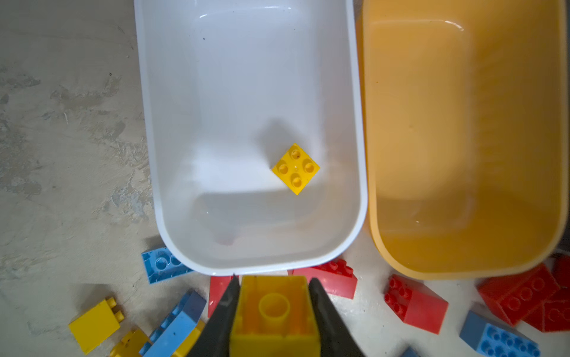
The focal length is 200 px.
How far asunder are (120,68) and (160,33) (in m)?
0.078

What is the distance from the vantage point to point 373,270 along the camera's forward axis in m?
0.223

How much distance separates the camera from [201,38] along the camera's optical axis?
0.206m

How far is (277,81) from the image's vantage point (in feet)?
0.696

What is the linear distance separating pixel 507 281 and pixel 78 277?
462 millimetres

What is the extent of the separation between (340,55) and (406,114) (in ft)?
0.335

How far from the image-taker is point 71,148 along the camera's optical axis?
0.210 meters

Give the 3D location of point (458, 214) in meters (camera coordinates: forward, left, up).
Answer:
(0.220, -0.203, -0.042)

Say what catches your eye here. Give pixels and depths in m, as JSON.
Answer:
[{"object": "yellow brick", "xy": [274, 311], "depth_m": 0.078}]

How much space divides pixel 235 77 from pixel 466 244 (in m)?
0.278

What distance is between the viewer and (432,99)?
0.215m

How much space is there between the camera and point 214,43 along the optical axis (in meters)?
0.207

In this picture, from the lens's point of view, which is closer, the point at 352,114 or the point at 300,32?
the point at 352,114

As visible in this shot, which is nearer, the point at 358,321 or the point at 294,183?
the point at 294,183

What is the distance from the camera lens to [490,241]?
0.611ft

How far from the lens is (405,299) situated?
201 millimetres

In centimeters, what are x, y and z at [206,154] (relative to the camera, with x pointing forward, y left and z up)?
(21.0, 7.3, 1.9)

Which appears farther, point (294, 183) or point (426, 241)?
point (426, 241)
